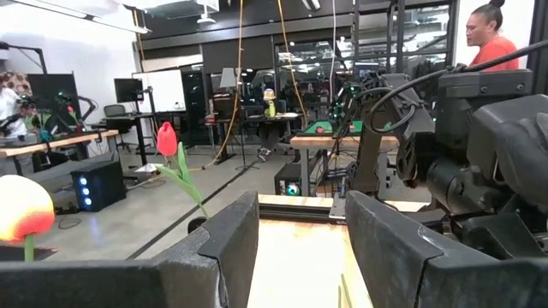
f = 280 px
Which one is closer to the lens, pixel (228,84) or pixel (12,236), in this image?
Looks like pixel (12,236).
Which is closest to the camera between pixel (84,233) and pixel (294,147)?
Pixel (294,147) is closer.
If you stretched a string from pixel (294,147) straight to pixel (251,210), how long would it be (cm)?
Close to 208 centimetres.
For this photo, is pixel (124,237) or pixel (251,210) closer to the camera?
Pixel (251,210) is closer.
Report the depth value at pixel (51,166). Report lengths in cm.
Depth: 308 centimetres.
